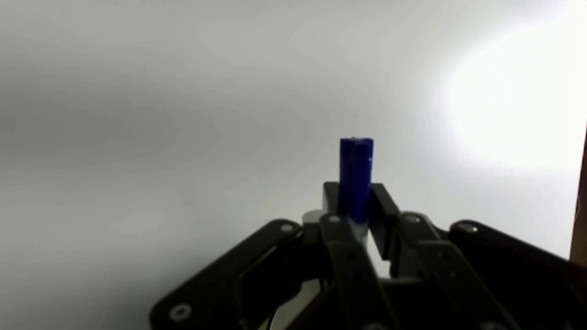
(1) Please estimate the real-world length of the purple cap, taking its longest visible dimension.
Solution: 4 cm.
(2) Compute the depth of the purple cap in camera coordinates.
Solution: 15 cm.
